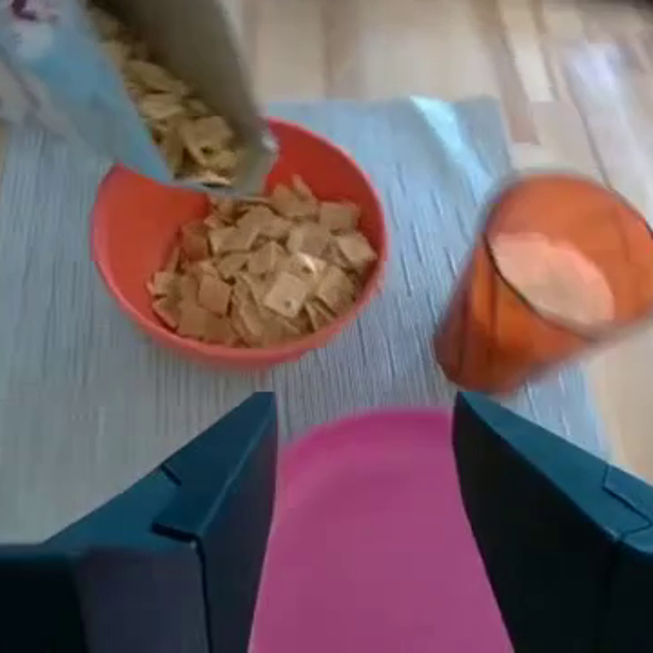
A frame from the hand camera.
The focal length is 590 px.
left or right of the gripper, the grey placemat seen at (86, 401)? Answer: Left
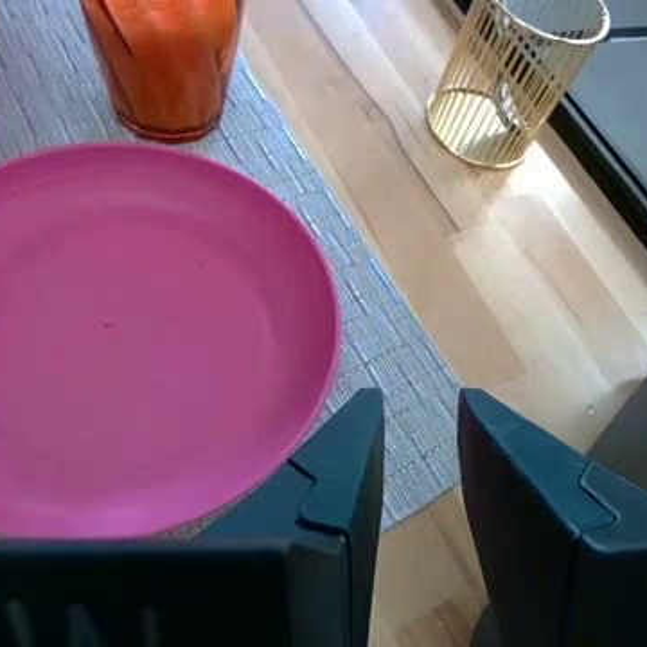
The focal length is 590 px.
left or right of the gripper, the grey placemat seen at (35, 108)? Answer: Left
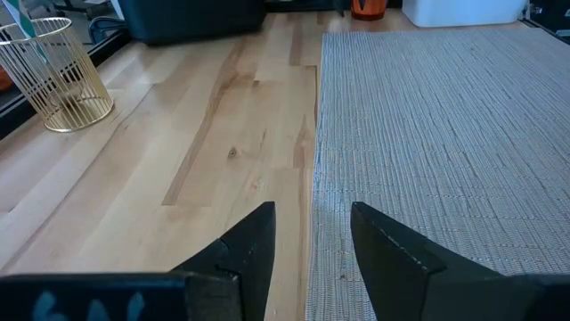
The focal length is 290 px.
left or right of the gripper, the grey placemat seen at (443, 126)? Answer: Right
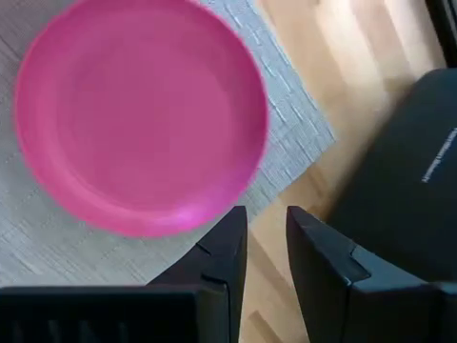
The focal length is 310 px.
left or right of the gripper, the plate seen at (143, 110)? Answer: Left
